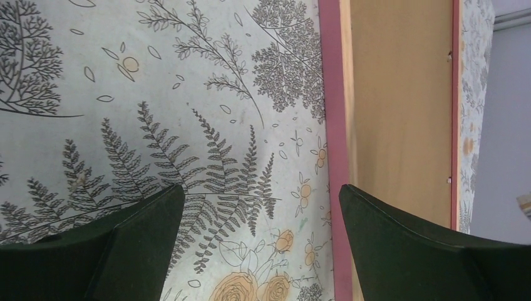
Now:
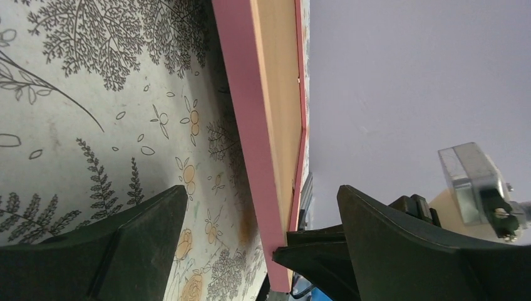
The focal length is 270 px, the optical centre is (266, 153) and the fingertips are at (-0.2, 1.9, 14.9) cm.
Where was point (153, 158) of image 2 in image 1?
[285, 162]
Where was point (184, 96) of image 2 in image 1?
[318, 136]
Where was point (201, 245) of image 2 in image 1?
[297, 257]
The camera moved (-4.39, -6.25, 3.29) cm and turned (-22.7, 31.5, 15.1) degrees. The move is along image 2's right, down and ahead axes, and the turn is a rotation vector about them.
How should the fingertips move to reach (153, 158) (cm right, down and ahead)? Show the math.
Same point in image 1: (285, 162)
Lens distortion: small
Corrected for the turn = (285, 162) rotated by (22.7, -31.5, -15.1) degrees = (106, 59)
Shift in y = 59 - 158 = -99 px
Pixels from centre = 59 - 153 = -94 px
Depth = (focal length × move down - pixels from centre × move ahead) / shift = (270 × (-6.25) - (-94) × 3.29) / (-99) = (-1687.5 - (-309.26)) / (-99) = -1378.24 / (-99) = 13.9 cm
Right of the camera = (x - centre x) × depth / focal length = (153 - 266) × 13.9 / 270 = -5.8 cm
Down from the camera = (y - centre y) × depth / focal length = (158 - 153) × 13.9 / 270 = 0.3 cm
Offset = (right, down, depth) - fingertips = (-5.8, 0.3, 13.9) - (-0.2, 1.9, 14.9) = (-5.6, -1.6, -1.0) cm
Would closing now pinch that exact spot? no
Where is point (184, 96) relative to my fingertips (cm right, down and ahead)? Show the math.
Same point in image 1: (318, 136)
Lens distortion: small
Corrected for the turn = (318, 136) rotated by (22.7, -31.5, -15.1) degrees = (137, 20)
Shift in y = 20 - 96 = -76 px
Pixels from centre = 20 - 153 = -133 px
Depth = (focal length × move down - pixels from centre × move ahead) / shift = (270 × (-6.25) - (-133) × 3.29) / (-76) = (-1687.5 - (-437.57)) / (-76) = -1249.93 / (-76) = 16.4 cm
Right of the camera = (x - centre x) × depth / focal length = (184 - 266) × 16.4 / 270 = -5.0 cm
Down from the camera = (y - centre y) × depth / focal length = (96 - 153) × 16.4 / 270 = -3.5 cm
Offset = (right, down, depth) - fingertips = (-5.0, -3.5, 16.4) - (-0.2, 1.9, 14.9) = (-4.8, -5.4, 1.5) cm
Would closing now pinch that exact spot? no
